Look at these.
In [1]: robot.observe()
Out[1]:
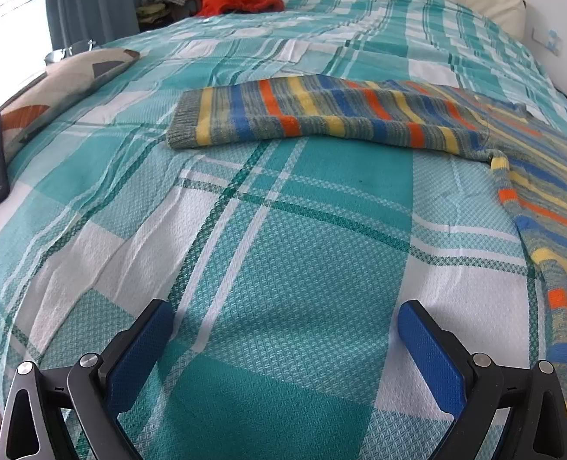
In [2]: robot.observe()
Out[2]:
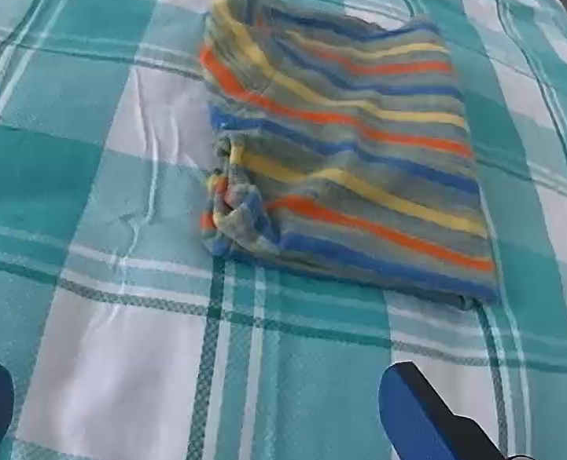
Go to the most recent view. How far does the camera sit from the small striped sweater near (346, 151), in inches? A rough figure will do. 11 inches
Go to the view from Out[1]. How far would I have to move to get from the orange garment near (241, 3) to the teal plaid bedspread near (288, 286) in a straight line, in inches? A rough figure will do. 51 inches
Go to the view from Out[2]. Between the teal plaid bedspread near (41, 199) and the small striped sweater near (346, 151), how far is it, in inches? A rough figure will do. 7 inches
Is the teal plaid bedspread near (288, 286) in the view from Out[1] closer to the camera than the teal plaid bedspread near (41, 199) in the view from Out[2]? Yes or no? yes
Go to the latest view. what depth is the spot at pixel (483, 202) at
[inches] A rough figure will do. 14 inches
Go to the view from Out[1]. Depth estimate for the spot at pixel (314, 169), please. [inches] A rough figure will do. 6 inches
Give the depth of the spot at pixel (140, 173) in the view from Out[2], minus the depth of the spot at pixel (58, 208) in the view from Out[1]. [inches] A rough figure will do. 5 inches
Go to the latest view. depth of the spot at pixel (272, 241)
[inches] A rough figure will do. 10 inches
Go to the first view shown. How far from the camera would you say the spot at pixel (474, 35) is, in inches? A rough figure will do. 28 inches
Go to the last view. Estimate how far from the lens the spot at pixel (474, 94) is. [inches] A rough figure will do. 17 inches
